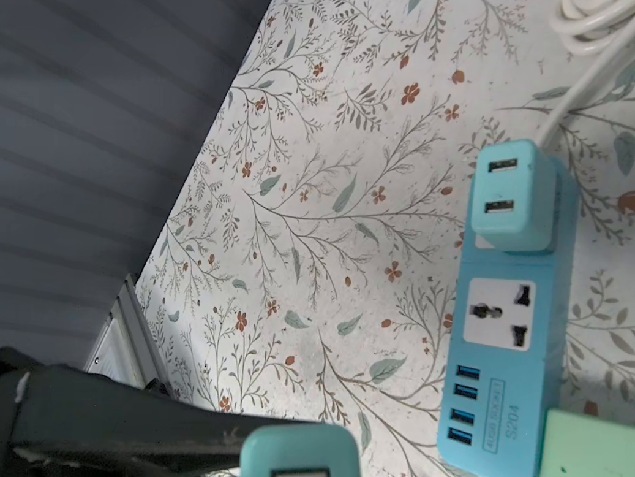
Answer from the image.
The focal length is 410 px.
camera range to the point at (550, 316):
20.4 cm
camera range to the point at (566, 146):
24.9 cm
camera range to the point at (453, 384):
22.5 cm
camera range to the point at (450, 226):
28.5 cm
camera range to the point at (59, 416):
10.0 cm
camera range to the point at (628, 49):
24.2 cm
